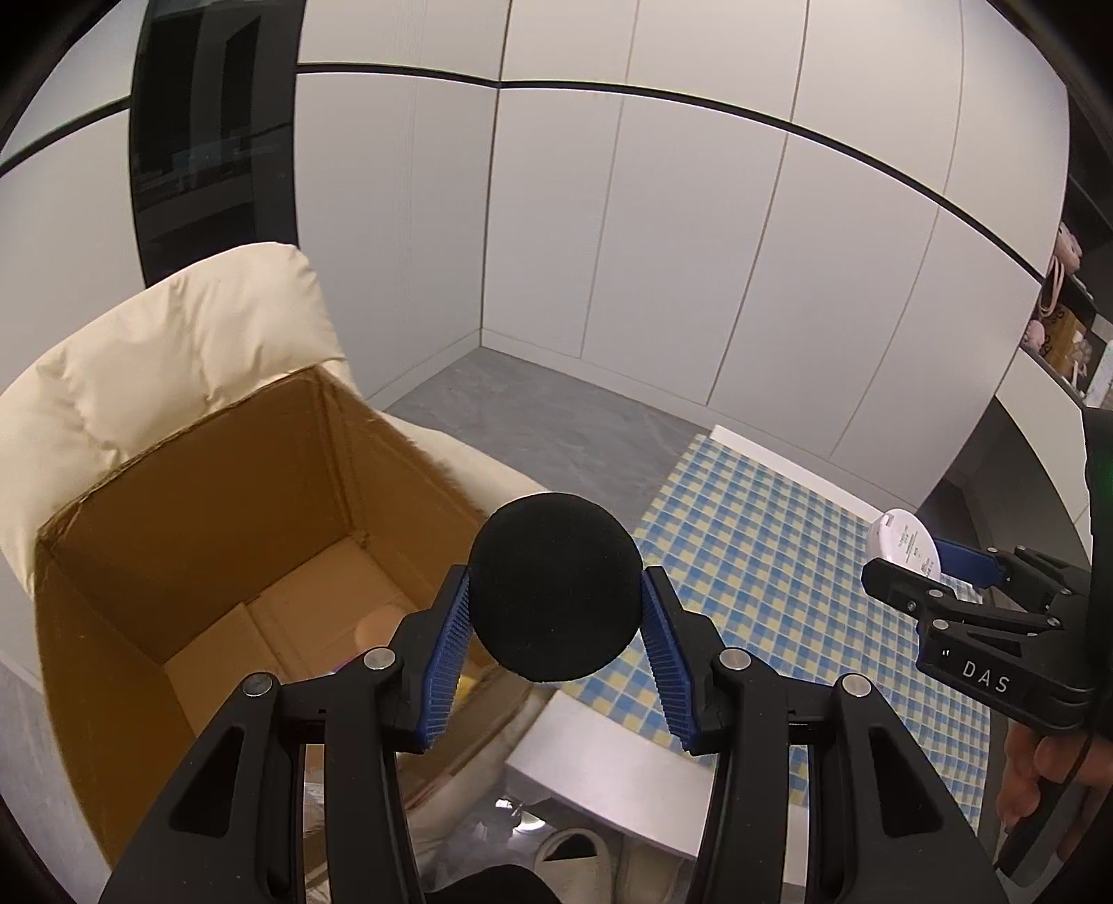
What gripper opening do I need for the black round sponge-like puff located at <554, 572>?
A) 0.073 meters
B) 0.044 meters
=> B
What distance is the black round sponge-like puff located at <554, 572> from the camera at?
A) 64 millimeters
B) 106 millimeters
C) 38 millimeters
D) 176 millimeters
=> B
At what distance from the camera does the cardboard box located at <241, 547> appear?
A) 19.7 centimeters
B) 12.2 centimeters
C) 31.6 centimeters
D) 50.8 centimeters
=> C
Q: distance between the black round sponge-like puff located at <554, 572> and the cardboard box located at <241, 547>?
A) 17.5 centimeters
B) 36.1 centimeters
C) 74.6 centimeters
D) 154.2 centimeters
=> B
